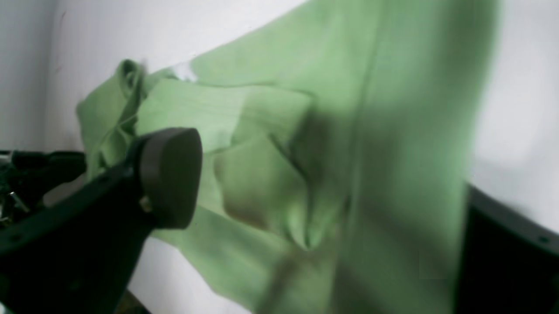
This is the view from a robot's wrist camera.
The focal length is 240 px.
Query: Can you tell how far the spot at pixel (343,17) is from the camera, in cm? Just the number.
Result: 13.2
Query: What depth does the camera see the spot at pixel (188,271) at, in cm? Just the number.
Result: 21.1
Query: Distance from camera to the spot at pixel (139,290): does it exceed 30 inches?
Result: Nope
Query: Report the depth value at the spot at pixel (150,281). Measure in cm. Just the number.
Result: 25.4
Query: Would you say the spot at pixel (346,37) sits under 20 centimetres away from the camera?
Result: Yep
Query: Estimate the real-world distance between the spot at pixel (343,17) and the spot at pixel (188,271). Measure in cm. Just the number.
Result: 22.8
